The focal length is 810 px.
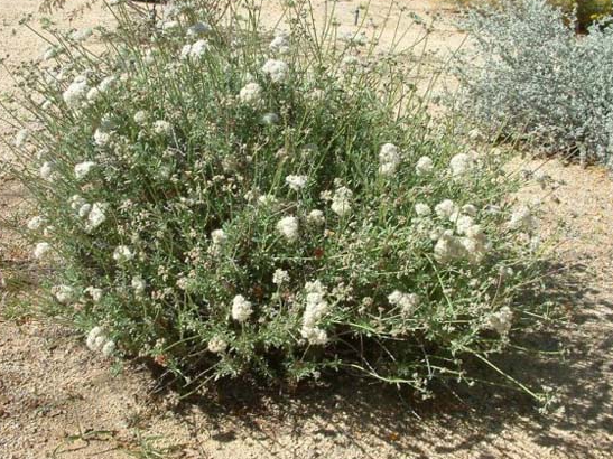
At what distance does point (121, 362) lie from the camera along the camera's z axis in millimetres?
2850

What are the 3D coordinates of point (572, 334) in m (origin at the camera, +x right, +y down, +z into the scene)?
(1.11, 0.44, 3.38)

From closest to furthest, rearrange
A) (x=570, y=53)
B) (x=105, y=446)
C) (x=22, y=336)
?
(x=105, y=446)
(x=22, y=336)
(x=570, y=53)

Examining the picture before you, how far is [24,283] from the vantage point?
11.5ft

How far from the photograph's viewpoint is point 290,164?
3.00 m

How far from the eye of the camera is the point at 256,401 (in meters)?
2.97

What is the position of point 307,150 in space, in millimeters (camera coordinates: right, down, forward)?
(4, -277, 2842)

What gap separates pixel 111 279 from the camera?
9.79ft

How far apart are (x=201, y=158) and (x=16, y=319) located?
3.49ft

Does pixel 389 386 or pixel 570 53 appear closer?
pixel 389 386

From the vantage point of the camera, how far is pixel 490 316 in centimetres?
251

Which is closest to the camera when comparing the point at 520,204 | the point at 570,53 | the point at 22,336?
the point at 22,336

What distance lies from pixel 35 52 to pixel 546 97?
4001 mm

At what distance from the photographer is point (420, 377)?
9.83ft

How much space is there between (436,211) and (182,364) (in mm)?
1042

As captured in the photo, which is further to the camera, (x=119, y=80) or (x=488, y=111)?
(x=488, y=111)

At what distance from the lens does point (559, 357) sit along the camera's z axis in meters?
3.25

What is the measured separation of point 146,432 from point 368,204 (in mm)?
1122

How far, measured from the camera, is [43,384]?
3.04 m

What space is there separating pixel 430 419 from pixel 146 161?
1395 mm

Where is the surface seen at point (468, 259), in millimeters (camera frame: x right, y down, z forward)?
(537, 98, 2678)

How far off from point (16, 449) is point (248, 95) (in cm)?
144

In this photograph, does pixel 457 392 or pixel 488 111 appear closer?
pixel 457 392
